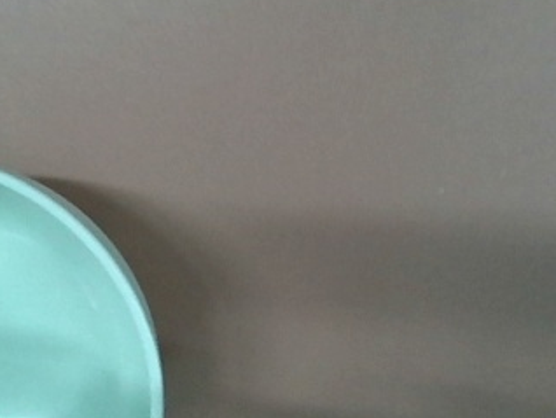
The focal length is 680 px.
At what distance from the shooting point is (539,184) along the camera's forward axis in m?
0.225

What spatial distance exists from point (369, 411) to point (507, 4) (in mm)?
139

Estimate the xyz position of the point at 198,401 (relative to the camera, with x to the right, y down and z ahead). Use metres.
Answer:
(-0.028, 0.068, 0.239)

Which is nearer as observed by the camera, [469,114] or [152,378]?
[152,378]

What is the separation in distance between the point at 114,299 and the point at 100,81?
7.3cm

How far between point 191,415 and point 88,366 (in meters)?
0.041

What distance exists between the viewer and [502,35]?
21.6 cm

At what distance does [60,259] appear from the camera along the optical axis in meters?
0.222

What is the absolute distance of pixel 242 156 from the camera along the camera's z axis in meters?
0.222

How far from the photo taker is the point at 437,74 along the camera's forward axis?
21.8cm

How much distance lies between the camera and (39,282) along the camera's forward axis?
0.225 metres

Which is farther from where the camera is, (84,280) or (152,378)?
(84,280)

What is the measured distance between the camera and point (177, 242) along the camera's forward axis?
22.8 cm

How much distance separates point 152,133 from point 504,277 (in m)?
0.123

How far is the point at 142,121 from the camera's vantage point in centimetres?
22.0

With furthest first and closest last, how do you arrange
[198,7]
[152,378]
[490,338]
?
[490,338]
[198,7]
[152,378]

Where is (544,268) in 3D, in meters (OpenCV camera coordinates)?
(0.084, 0.019, 0.230)

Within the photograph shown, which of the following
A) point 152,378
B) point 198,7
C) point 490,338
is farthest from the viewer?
point 490,338

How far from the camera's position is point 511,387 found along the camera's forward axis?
0.238 m

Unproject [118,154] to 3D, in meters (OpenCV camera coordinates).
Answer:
(-0.054, -0.018, 0.222)

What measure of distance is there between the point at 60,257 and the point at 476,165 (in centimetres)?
13.9

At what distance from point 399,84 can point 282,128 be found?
3.9 centimetres
